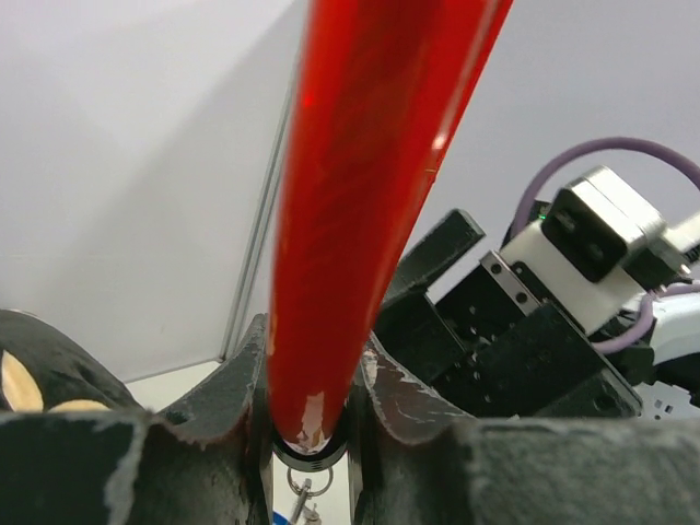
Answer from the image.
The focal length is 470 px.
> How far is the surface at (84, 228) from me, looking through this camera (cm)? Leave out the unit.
71.7
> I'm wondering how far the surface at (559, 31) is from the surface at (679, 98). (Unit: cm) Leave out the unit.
21.7
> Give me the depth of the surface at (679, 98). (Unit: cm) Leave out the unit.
75.2
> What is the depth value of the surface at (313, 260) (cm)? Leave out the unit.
6.5
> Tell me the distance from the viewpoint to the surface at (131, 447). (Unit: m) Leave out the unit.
0.037
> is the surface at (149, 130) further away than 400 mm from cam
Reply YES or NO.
YES.
